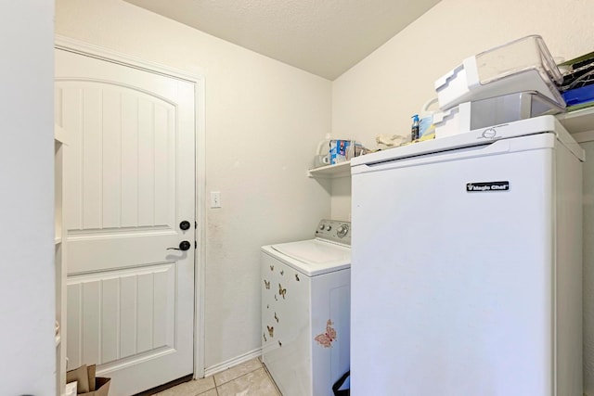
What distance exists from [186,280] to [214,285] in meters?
0.20

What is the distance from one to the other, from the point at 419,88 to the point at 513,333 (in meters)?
1.45

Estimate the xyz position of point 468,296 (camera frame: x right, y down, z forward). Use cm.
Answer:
(47, 27, 61)

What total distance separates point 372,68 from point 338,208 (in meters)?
1.22

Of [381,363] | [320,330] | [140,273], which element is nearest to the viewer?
[381,363]

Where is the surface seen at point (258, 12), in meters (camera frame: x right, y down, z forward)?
(-0.25, -1.20, 1.44)

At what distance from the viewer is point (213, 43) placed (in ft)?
5.37

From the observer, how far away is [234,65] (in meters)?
1.72

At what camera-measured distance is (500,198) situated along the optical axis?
1.85 ft

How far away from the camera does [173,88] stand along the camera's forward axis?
4.90ft

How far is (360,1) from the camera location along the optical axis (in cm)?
136

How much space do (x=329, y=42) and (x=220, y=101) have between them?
0.95 metres

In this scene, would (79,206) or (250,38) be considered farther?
(250,38)

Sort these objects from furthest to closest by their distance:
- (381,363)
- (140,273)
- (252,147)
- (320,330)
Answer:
(252,147) > (140,273) > (320,330) > (381,363)

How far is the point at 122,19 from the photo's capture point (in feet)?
4.42

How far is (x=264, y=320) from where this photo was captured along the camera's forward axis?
5.56ft

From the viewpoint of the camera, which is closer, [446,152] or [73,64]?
[446,152]

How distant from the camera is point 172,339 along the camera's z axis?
150 centimetres

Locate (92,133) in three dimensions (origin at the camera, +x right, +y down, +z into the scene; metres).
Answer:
(-1.17, -0.37, 1.27)

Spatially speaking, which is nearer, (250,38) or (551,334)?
(551,334)

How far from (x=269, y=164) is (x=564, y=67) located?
1.63 m

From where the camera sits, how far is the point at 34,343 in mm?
396

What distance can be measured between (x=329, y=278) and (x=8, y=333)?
1.10 meters
